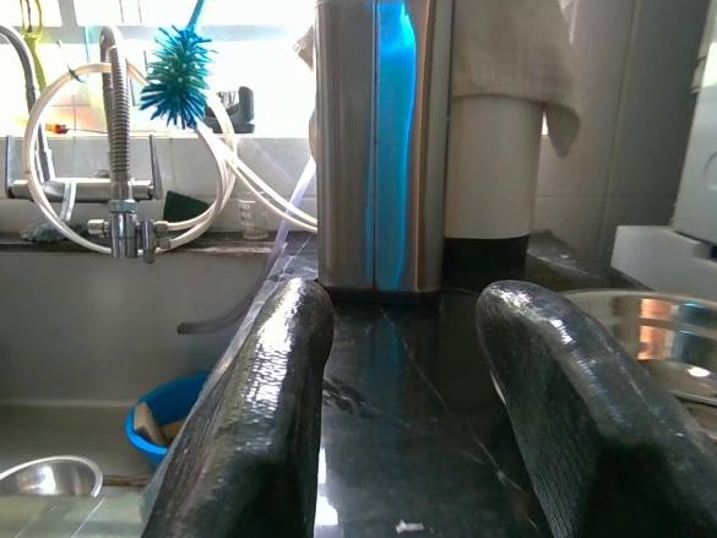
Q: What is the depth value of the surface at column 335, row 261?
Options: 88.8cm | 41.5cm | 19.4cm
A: 41.5cm
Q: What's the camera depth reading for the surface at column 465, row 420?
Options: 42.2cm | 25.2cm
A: 25.2cm
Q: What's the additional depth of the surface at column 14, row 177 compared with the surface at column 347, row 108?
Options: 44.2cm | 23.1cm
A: 23.1cm
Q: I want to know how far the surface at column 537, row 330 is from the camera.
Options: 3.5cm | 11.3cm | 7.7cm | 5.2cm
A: 7.7cm
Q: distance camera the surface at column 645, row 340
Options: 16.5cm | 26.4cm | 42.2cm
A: 26.4cm
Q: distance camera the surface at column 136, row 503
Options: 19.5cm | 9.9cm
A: 19.5cm
